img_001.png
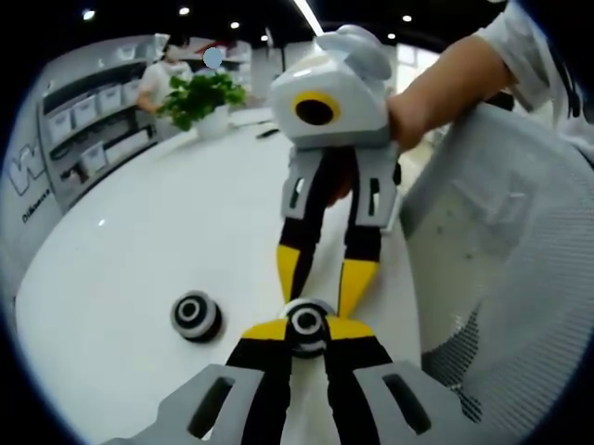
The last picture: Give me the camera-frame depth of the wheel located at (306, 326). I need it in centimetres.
12.1 cm

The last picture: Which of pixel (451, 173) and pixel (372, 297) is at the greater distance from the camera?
pixel (451, 173)

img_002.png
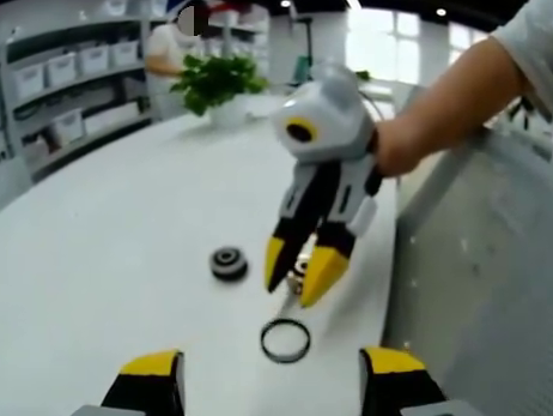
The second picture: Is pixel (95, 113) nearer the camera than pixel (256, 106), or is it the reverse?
pixel (256, 106)

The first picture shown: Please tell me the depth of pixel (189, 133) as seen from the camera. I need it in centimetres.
92.7 cm

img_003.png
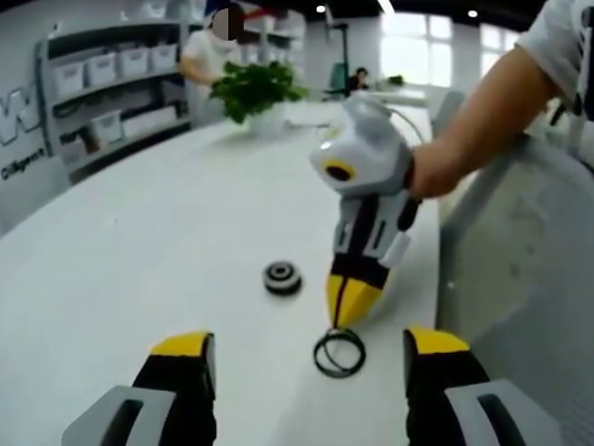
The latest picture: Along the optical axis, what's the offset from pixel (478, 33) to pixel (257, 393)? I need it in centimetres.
-273.1 cm

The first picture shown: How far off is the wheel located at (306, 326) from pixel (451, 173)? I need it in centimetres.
23.6 cm

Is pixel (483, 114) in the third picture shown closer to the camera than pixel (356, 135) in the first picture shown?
no

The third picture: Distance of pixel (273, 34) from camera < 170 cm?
no

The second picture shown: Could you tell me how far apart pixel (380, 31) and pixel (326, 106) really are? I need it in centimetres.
548.5 cm

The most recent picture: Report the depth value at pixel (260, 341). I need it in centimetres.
22.4 cm

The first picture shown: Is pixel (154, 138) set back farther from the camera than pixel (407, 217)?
yes

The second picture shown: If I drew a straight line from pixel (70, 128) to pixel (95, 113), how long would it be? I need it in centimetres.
60.8 cm

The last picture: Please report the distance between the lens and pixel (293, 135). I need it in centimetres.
89.9 cm

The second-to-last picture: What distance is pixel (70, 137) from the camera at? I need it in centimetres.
165.1 cm

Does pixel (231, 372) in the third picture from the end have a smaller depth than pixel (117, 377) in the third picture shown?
yes

